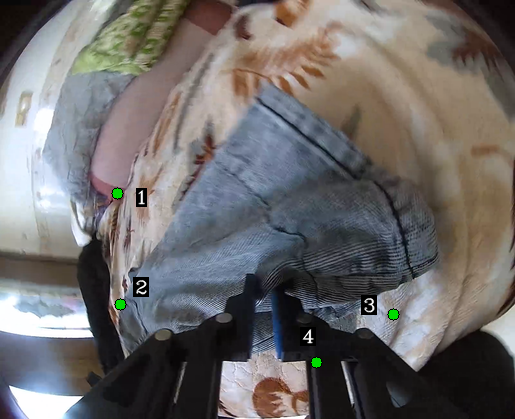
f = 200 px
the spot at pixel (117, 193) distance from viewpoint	61.8cm
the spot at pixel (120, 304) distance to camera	47.0cm
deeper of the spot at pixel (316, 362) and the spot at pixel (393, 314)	The spot at pixel (393, 314)
